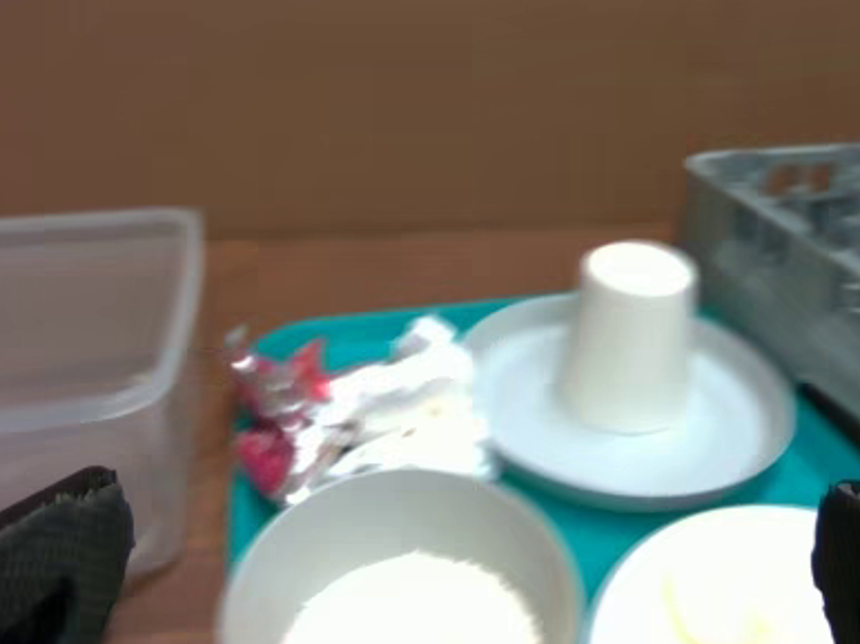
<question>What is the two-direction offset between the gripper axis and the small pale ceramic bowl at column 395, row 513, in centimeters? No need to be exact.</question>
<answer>Move the gripper 3 centimeters to the left and 16 centimeters down.</answer>
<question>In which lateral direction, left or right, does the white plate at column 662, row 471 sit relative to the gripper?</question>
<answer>Going by the photo, right.</answer>
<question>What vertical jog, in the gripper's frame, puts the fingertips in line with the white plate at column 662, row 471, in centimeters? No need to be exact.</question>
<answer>The TCP, moving up or down in the gripper's own frame to center on the white plate at column 662, row 471, needs to go 19 centimeters down.</answer>
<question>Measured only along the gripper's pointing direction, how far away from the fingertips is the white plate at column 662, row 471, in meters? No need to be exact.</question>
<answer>I'd say 0.21 meters.</answer>
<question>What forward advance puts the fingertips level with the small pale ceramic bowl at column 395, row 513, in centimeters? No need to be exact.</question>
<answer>Roughly 15 centimeters.</answer>
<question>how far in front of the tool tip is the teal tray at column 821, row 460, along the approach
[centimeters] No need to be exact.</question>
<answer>About 22 centimeters, forward only.</answer>
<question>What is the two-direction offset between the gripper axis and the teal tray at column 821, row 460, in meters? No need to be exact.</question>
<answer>To line the gripper up with the teal tray at column 821, row 460 in its own frame, it should move 0.18 meters to the right and 0.19 meters down.</answer>
